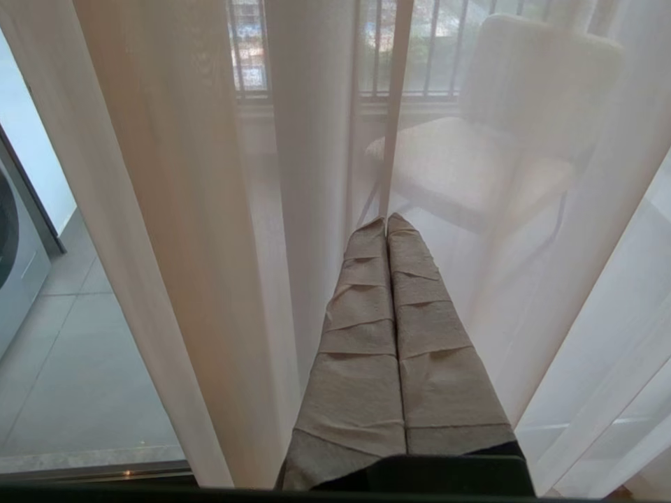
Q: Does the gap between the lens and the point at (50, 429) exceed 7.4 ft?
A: No.
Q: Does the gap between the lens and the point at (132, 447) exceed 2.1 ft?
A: Yes.
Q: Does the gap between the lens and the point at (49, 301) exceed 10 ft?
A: No.
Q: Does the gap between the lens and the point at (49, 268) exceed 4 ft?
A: Yes.
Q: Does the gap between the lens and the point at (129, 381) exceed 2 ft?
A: Yes.
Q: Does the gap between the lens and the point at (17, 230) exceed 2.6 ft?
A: Yes.
